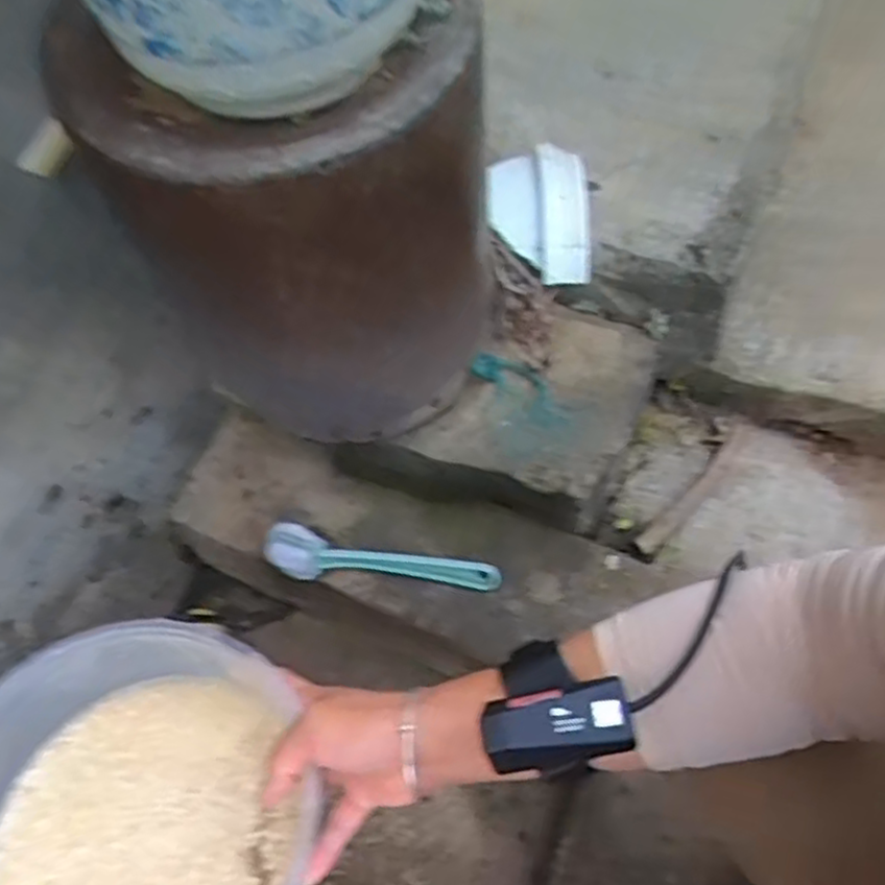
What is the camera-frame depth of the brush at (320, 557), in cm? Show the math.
Edges: (264, 542), (494, 591)
Actual size parallel to the image plane ≈ 21.4 cm
Apparent size = √((494 - 264)² + (591 - 542)²) = 235 px
Focal length ≈ 770 px
Depth = focal length · actual size / apparent size = 770 · 21.4 / 235 = 70.1 cm
